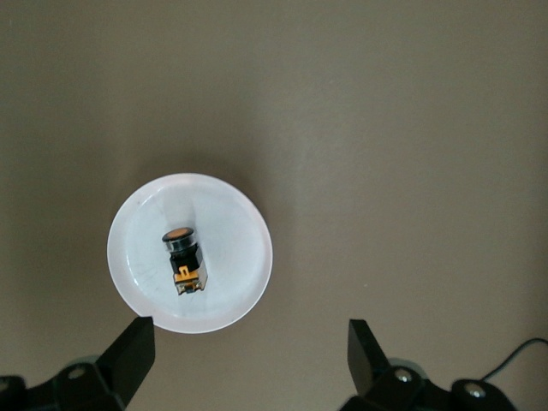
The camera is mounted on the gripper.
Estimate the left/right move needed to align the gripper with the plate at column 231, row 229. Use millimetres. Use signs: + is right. -38
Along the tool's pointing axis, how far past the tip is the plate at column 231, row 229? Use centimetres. 22.0
